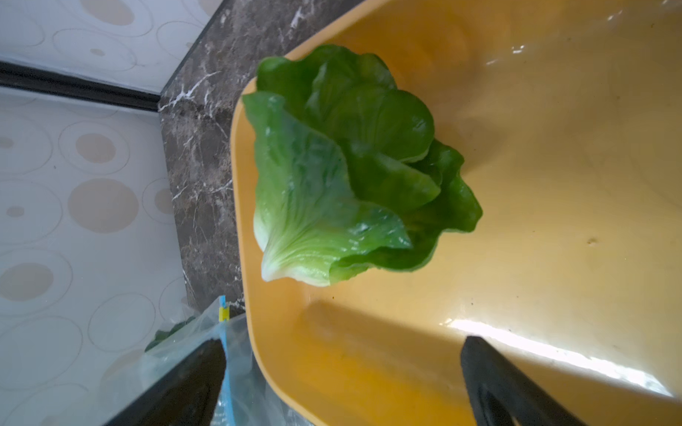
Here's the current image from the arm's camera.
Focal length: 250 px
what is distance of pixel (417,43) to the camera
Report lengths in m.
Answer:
0.155 meters
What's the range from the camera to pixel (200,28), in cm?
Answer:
41.9 centimeters
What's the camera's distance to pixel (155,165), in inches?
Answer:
23.0 inches
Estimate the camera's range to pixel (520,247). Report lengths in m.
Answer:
0.154 meters
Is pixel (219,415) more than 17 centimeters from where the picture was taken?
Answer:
yes
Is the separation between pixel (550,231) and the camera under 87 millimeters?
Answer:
no
